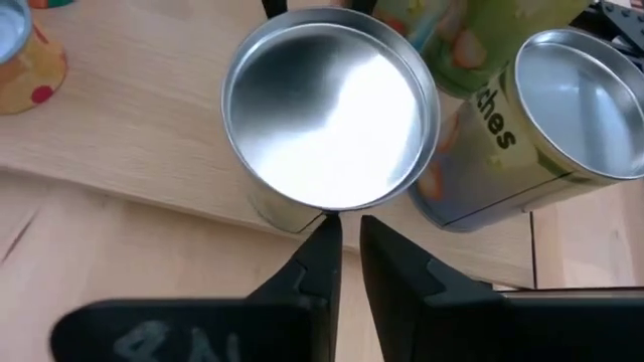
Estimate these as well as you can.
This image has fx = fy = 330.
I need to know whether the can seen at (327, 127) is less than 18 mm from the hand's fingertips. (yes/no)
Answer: No
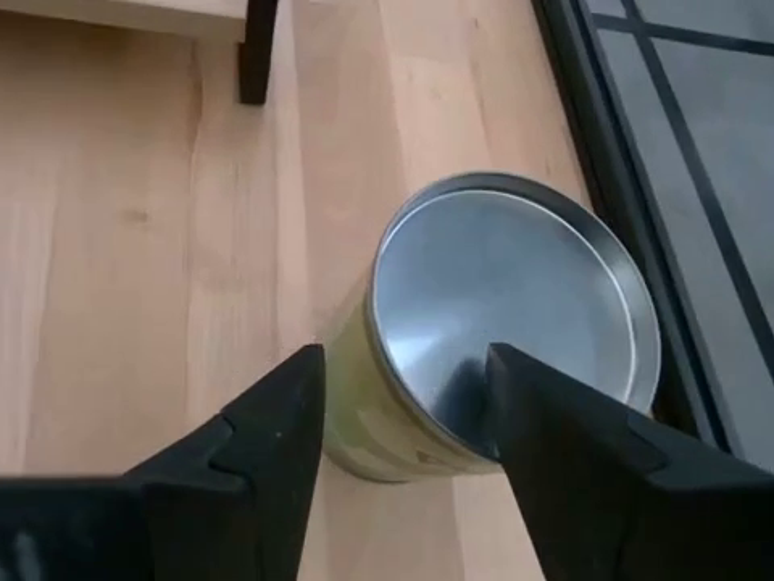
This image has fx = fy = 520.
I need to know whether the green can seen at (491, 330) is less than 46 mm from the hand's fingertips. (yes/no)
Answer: Yes
